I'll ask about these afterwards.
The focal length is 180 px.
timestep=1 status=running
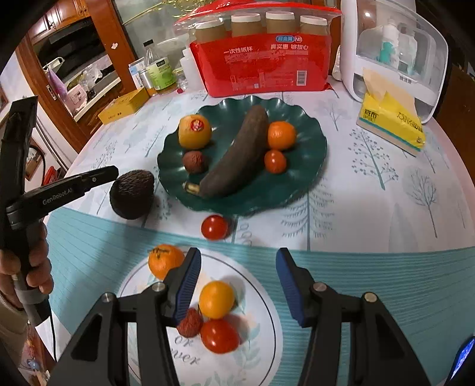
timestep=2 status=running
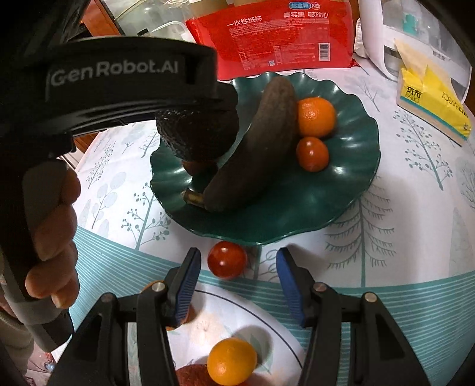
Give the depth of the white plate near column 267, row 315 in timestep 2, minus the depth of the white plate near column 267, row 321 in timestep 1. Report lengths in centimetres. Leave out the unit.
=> -3.6
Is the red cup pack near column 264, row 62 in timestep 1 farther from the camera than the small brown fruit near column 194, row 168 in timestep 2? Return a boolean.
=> True
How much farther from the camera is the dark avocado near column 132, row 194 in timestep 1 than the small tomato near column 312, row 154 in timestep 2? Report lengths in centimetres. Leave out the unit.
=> 5.2
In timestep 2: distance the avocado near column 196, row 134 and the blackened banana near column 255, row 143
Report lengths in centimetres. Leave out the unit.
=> 4.2
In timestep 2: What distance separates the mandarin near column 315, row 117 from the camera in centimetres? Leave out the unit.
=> 13.1
